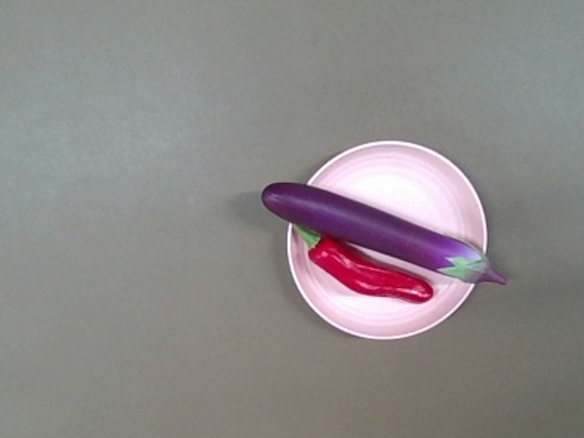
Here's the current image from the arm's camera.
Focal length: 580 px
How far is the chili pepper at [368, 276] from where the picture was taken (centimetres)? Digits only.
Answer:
56.4
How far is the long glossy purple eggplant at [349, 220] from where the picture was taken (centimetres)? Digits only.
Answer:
53.1
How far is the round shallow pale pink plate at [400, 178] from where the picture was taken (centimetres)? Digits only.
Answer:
58.1
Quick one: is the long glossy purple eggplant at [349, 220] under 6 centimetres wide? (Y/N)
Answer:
Y
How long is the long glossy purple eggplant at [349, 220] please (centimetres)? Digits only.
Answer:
24.6
